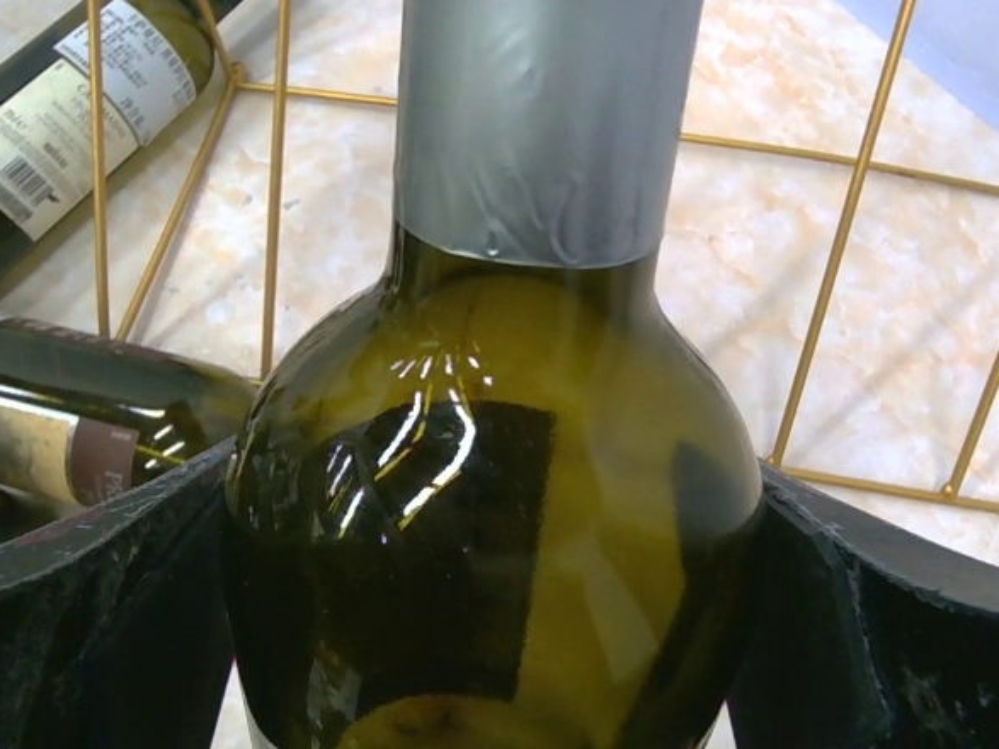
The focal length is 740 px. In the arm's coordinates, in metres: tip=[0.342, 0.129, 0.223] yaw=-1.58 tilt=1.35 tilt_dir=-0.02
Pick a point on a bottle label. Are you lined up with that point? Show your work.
Bottle label: at (41, 450)
Where the gripper would land if lowered straight down: (476, 447)
Gap right in the picture ~ -0.172 m
Gap up in the picture ~ 0.047 m
Picture right, in the arm's axes = (cos(yaw), sin(yaw)) = (cos(-1.58), sin(-1.58)) = (-0.009, -1.000)
Picture up, in the arm's axes = (-sin(yaw), cos(yaw)) = (1.000, -0.009)
Move = gap right * picture right + gap up * picture up = -0.172 * (-0.009, -1.000) + 0.047 * (1.000, -0.009) = (0.049, 0.172) m
Target = tip + move = (0.342, 0.129) + (0.049, 0.172) = (0.391, 0.301) m
Distance to move = sqrt(0.049**2 + 0.172**2) = 0.179 m
Lined up (within 0.02 m)? 0.179 >= 0.02, so no
